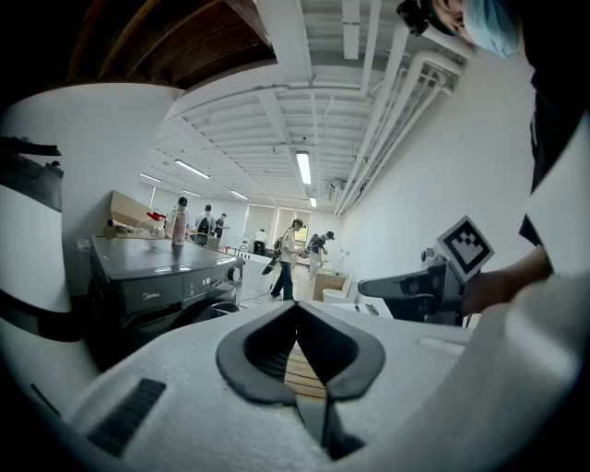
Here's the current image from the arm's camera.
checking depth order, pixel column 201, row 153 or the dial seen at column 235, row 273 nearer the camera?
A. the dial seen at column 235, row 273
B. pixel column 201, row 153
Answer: A
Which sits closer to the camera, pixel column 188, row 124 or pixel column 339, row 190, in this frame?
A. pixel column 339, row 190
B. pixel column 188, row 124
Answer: B
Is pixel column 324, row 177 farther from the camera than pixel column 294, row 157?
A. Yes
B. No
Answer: A
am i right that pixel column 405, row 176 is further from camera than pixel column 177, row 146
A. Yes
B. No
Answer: B
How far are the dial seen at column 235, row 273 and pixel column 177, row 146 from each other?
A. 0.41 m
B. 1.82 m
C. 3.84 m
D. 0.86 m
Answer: C
